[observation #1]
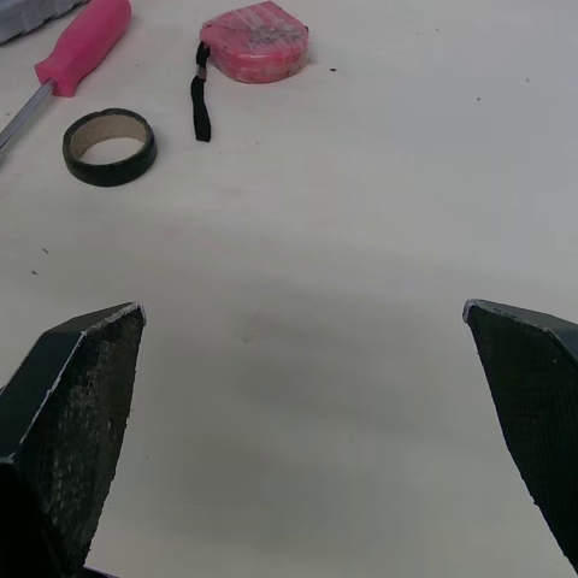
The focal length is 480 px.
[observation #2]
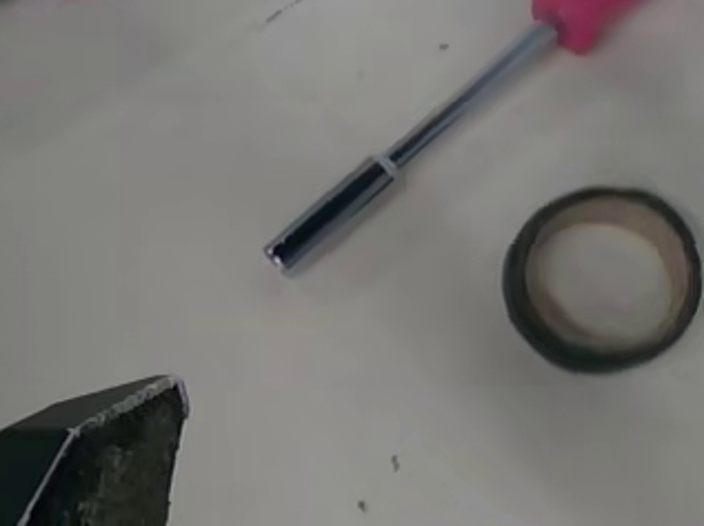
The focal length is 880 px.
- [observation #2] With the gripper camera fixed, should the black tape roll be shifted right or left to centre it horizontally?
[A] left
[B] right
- A
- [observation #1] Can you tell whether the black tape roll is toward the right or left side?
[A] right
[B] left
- B
